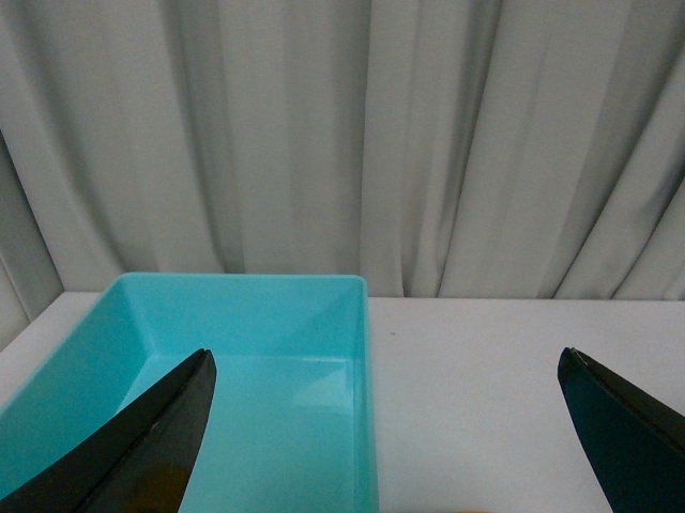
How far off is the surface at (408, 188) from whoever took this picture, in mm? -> around 471mm
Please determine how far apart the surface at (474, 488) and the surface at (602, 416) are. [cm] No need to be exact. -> around 30cm
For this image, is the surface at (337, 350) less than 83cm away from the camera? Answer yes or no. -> yes
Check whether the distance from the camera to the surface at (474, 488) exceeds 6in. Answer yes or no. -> yes
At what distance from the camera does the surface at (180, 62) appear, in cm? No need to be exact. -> around 41cm
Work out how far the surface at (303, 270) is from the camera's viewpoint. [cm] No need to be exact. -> around 54cm
